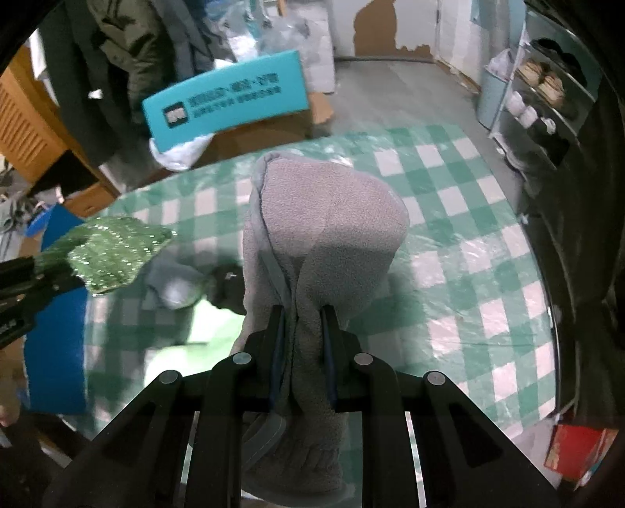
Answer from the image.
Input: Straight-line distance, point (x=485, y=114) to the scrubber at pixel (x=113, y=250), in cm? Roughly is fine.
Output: 130 centimeters
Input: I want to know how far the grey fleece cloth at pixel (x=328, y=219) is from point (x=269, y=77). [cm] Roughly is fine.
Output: 42 centimeters
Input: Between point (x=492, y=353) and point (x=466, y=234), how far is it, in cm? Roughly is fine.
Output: 13 centimeters
